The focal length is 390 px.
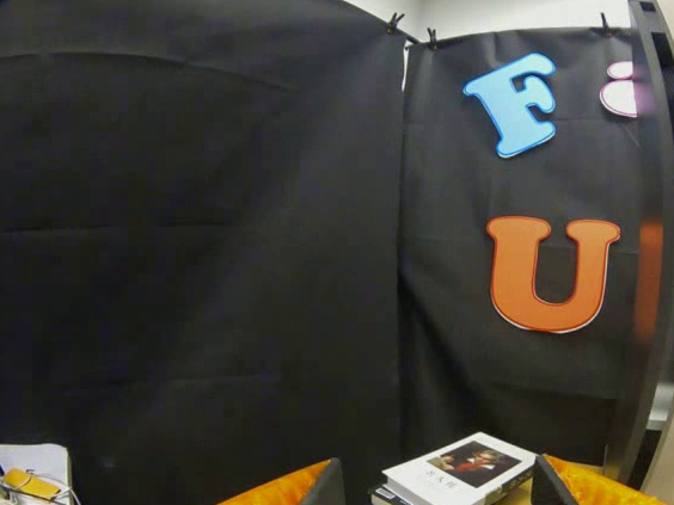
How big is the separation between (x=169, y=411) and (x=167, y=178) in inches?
18.65

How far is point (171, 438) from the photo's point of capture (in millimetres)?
612

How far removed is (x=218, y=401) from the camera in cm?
67.8

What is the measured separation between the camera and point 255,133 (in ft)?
2.450

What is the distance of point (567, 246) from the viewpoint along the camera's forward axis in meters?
0.710

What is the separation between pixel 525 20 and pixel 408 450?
1.533 metres

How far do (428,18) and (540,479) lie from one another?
4.867ft

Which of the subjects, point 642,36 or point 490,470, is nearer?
point 642,36

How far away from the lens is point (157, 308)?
636 millimetres

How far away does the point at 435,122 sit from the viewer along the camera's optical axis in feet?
3.219

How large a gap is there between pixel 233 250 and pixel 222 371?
262mm

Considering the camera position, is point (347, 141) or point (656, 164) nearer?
point (656, 164)

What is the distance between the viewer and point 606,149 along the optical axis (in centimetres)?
69.7

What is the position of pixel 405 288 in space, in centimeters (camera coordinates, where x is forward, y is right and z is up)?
(95.2, 17.3, -10.3)

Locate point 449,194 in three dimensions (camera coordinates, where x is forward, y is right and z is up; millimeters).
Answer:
(917, 274, 171)

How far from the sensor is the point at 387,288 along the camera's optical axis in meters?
0.918

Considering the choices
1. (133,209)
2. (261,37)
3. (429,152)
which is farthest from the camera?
(429,152)

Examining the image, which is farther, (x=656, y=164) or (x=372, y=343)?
(x=372, y=343)

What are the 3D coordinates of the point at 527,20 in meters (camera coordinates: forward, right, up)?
(0.889, 0.505, 0.865)

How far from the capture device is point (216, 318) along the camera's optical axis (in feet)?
2.293

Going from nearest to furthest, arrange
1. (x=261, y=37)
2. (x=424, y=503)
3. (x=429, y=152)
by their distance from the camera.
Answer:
1. (x=424, y=503)
2. (x=261, y=37)
3. (x=429, y=152)

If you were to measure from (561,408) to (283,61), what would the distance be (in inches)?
42.23

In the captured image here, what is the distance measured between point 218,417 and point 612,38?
4.728ft
